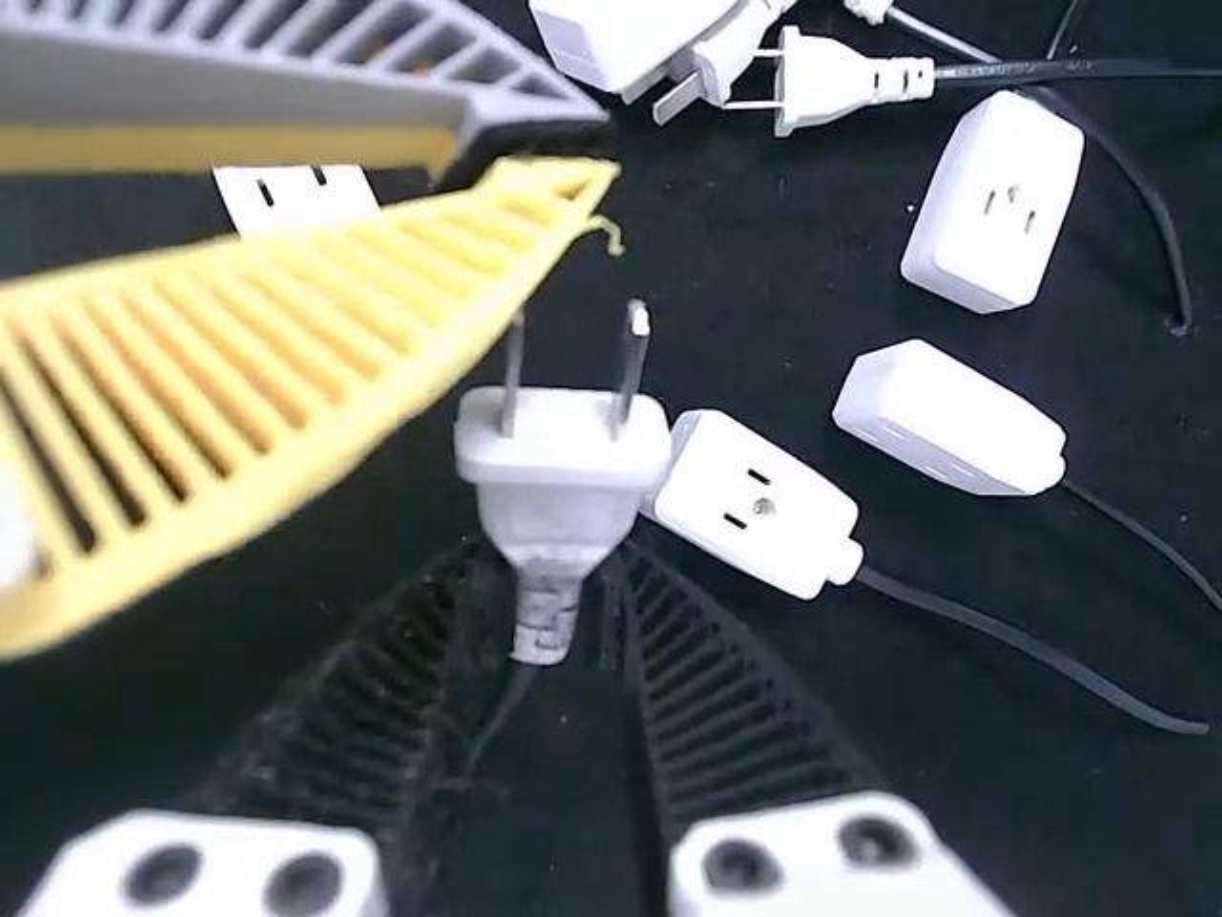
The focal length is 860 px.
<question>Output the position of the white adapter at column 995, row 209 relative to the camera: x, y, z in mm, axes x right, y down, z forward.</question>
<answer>98, -59, 215</answer>
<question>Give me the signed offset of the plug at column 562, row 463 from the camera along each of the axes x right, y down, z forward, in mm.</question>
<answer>-5, 2, 105</answer>
